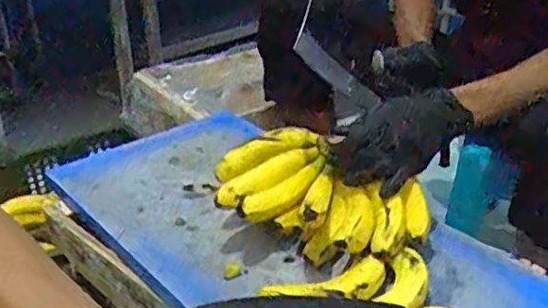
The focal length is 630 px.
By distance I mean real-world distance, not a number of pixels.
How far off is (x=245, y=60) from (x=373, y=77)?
2.280ft

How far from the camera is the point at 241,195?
2.158 feet

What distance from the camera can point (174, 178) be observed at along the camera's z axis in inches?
32.43

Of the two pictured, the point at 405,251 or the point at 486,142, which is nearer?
the point at 405,251

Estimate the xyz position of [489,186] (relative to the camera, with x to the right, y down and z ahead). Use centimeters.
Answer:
(39.7, 6.0, 115.0)

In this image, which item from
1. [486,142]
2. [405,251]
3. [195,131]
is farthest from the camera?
[486,142]

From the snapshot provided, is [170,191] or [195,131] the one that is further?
[195,131]

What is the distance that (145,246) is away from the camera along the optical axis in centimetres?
71.0

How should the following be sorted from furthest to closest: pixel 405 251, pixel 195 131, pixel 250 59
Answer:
1. pixel 250 59
2. pixel 195 131
3. pixel 405 251

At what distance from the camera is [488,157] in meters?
1.076

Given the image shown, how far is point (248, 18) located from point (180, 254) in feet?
1.850

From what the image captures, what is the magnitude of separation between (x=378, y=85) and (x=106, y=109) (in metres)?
0.880

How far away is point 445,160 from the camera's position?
50.93 inches

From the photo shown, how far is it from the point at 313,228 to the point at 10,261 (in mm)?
382

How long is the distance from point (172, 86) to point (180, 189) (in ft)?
1.366

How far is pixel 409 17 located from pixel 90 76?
0.855m

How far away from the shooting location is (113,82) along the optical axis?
1485 millimetres

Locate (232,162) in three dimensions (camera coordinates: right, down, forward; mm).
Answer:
(-47, 9, 719)

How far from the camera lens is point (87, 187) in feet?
2.687

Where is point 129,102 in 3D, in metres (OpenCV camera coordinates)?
(-0.308, -0.110, 1.352)

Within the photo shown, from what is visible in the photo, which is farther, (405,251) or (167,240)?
(167,240)

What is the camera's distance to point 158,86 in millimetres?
1219

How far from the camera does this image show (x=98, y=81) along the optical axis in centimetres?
149.9
